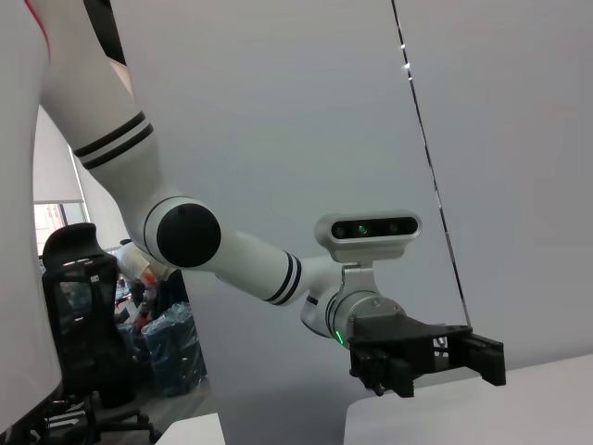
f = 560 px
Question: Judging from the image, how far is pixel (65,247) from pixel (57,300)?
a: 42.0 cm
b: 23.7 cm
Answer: b

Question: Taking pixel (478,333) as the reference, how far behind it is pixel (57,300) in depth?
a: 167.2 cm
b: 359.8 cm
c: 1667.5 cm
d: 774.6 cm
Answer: a

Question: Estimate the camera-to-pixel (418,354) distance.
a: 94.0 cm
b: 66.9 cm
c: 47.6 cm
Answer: c

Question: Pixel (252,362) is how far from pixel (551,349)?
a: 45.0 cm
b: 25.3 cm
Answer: a

